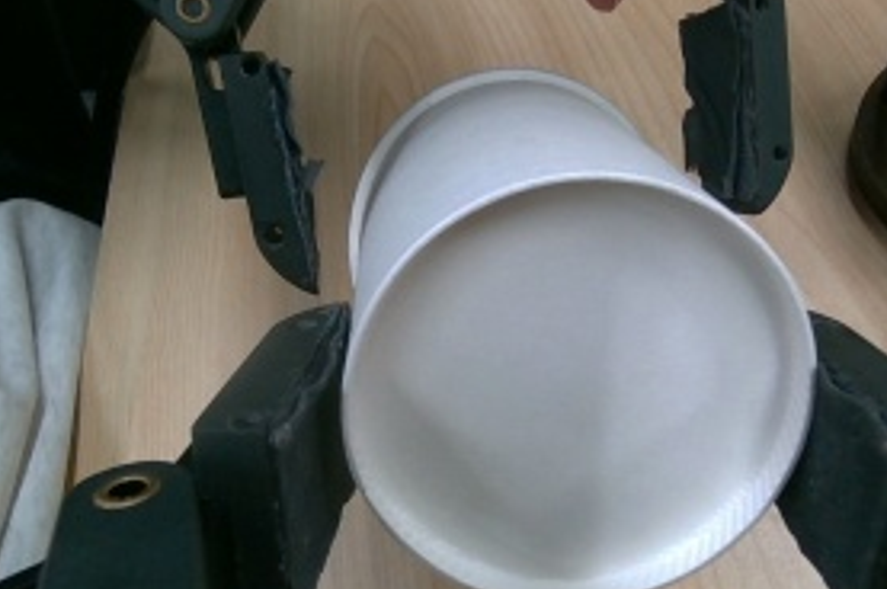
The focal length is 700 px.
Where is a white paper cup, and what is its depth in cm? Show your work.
Position in the image: (584, 360)
Edge pixels: (392, 527), (697, 186)
Size in pixels = √((697 − 392)² + (527 − 186)²) = 457 px
Real size ≈ 5.1 cm
Distance from the camera = focal length × real size / size in pixels = 700 × 5.1 / 457 = 7.8 cm
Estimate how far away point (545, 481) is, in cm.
8.3
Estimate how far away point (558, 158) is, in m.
0.075
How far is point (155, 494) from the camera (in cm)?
6.6
